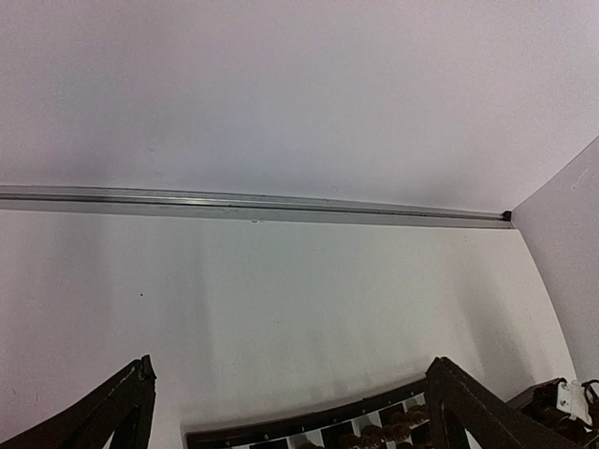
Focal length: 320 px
Which of the two, point (477,349) or point (520,229), is further from the camera?
Point (520,229)
please estimate depth for point (226,240)
[centimeters] No need to be exact.
Around 32 centimetres
How far off is point (202,181) from whoever took this picture, in centimeters? No need to be exact.
Around 35 centimetres
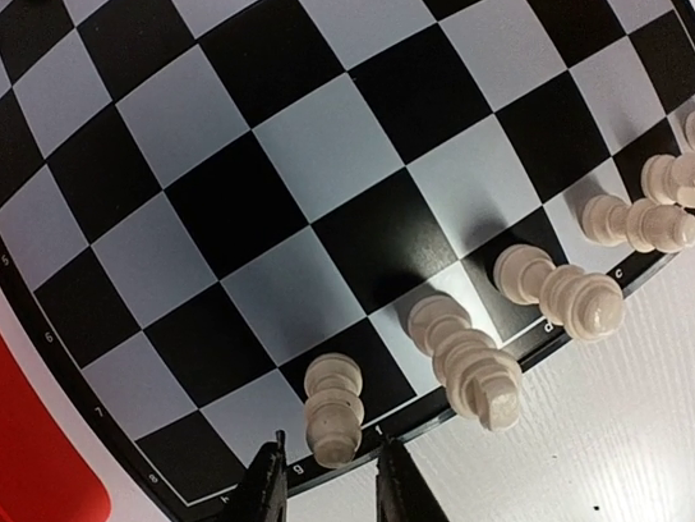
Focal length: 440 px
Which of the two, point (1,324) or point (91,127), is further from the camera?
Point (1,324)
please estimate depth for point (199,361)
[centimeters] No need to be exact.
Around 13 centimetres
How far off is point (408,161) from whoever took this picture, in centimeters? No need to be exact.
Around 12 centimetres
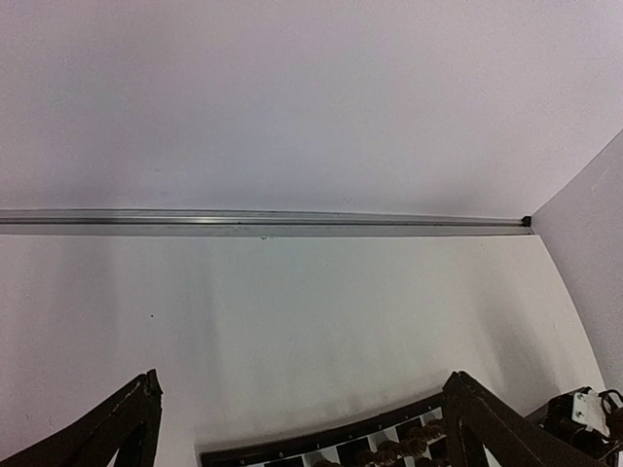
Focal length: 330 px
Which of the two, point (269,212) or point (579,296), is further from the camera?
Point (579,296)
please estimate depth for point (500,39)
[centimeters] No need to be exact.
Around 25 centimetres
How far off is point (304,390) from whoever took this picture, in centimeters? No need to be exact.
Around 27 centimetres
